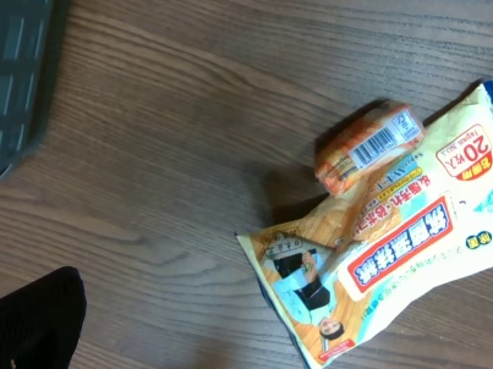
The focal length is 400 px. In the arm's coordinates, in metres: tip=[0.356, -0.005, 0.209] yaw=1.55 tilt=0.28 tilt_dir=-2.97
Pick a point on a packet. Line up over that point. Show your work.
Packet: at (445, 211)
Spot straight below the gripper: (300, 144)
Error right in the image ≈ 0.105 m
Error up in the image ≈ -0.042 m
Image right, in the arm's axes = (cos(yaw), sin(yaw)) = (cos(1.55), sin(1.55)) = (0.021, 1.000)
Image up, in the arm's axes = (-sin(yaw), cos(yaw)) = (-1.000, 0.021)
Move = error right · image right + error up · image up = 0.105 · (0.021, 1.000) + (-0.042) · (-1.000, 0.021) = (0.044, 0.104) m
Target = tip + move = (0.356, -0.005) + (0.044, 0.104) = (0.400, 0.099) m
Distance to move = √(0.044² + 0.104²) = 0.113 m
Lined up to begin with (within 0.02 m)? 0.113 ≥ 0.02, so no
